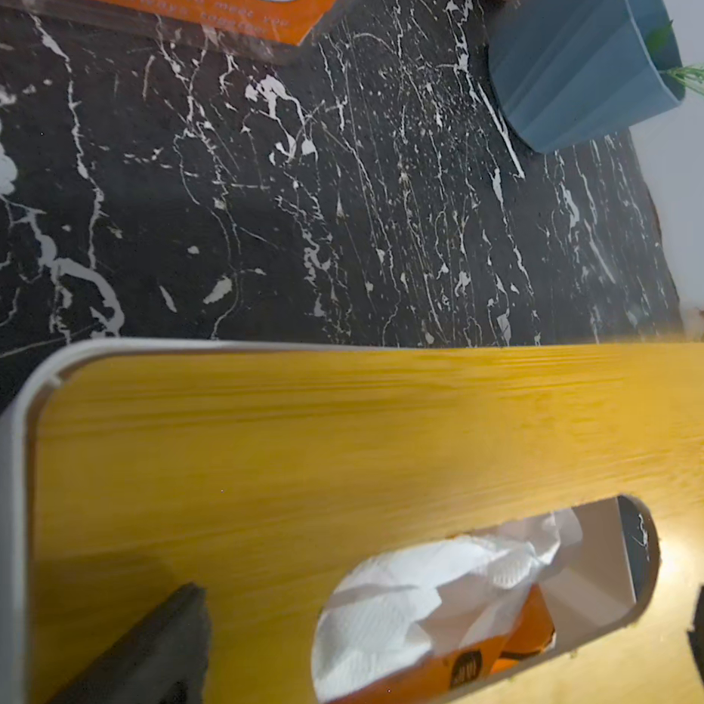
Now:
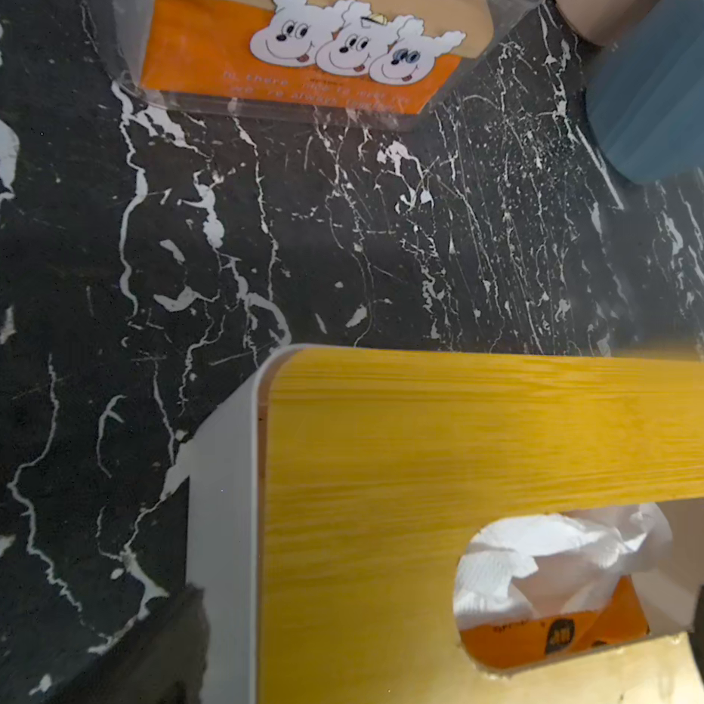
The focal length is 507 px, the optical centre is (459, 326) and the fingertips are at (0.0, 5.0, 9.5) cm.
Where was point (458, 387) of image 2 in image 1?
[328, 396]
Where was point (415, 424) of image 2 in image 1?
[265, 450]
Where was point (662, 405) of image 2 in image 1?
[576, 398]
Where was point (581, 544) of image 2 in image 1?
[489, 561]
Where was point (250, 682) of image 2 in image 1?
out of view
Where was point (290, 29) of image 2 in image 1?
out of view
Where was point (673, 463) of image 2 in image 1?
[584, 463]
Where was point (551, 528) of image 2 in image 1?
[458, 551]
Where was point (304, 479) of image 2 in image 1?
[96, 541]
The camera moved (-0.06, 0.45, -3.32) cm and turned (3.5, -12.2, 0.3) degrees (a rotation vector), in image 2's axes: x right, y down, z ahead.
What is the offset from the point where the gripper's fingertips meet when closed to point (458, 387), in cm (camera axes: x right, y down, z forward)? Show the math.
In image 1: (328, 396)
Lens distortion: small
Corrected for the turn = (328, 396) rotated by (-3.5, 12.2, -0.3) degrees = (438, 426)
Shift in y = 426 - 387 = 39 px
Pixels from centre = 426 - 326 = 100 px
Depth = (focal length * move down - pixels from centre * move ahead) / shift = (507 * 0.45 - 100 * (-3.32)) / 39 = (228.15 - (-332)) / 39 = 560.15 / 39 = 14.4 cm
Right of the camera = (x - centre x) * depth / focal length = (458 - 459) * 14.4 / 507 = 0.0 cm
Down from the camera = (y - centre y) * depth / focal length = (387 - 326) * 14.4 / 507 = 1.7 cm
Offset = (right, down, depth) - fingertips = (0.0, 1.7, 14.4) - (0.0, 5.0, 9.5) = (0.0, -3.3, 4.9) cm
Is that point where the fingertips would close? no
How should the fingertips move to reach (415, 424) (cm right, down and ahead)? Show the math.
In image 1: (265, 450)
Lens distortion: small
Corrected for the turn = (265, 450) rotated by (-3.5, 12.2, -0.3) degrees = (380, 476)
Shift in y = 476 - 424 = 52 px
Pixels from centre = 476 - 326 = 150 px
Depth = (focal length * move down - pixels from centre * move ahead) / shift = (507 * 0.45 - 150 * (-3.32)) / 52 = (228.15 - (-498)) / 52 = 726.15 / 52 = 14.0 cm
Right of the camera ~ -1.2 cm
Down from the camera ~ 2.5 cm
Offset = (right, down, depth) - fingertips = (-1.2, 2.5, 14.0) - (0.0, 5.0, 9.5) = (-1.2, -2.5, 4.5) cm
Is that point where the fingertips would close? no
